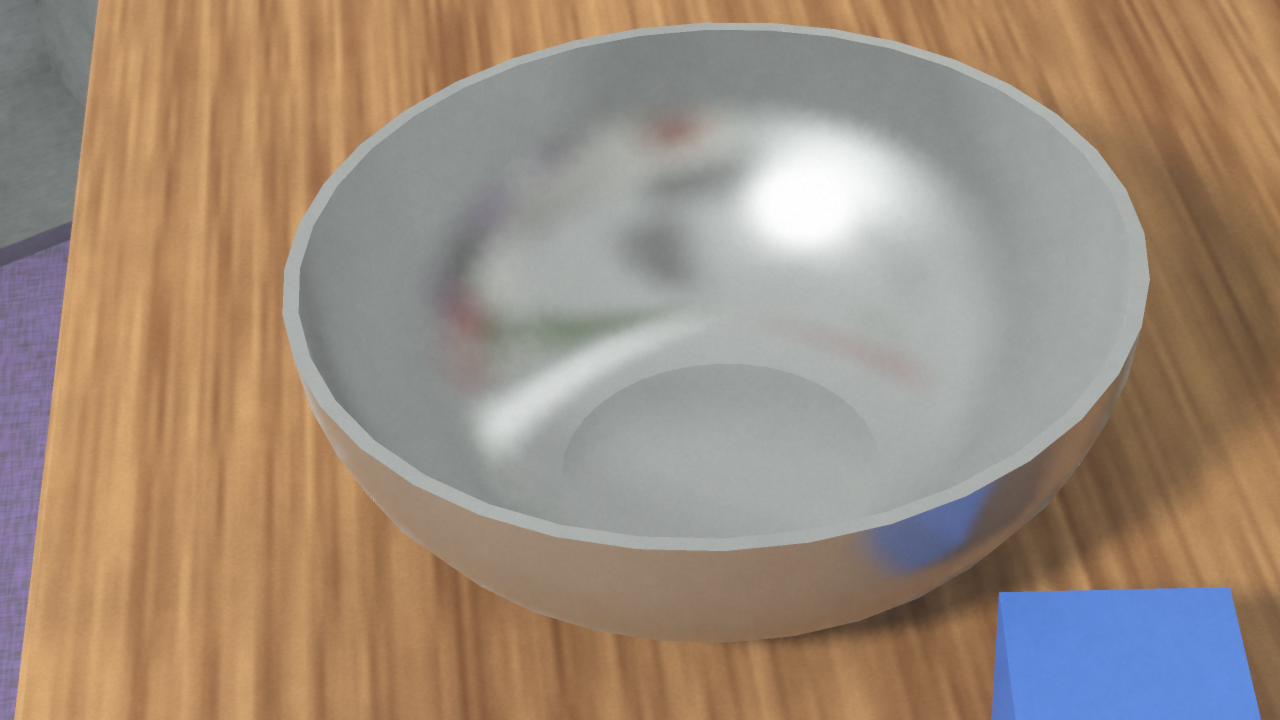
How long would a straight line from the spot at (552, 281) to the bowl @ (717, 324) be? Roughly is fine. 4cm.
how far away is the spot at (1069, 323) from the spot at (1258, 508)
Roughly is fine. 5cm.
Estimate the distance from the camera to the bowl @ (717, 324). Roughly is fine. 53cm.
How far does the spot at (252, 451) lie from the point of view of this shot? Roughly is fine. 52cm.
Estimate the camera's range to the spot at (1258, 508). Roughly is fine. 49cm.
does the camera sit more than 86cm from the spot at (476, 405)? No.
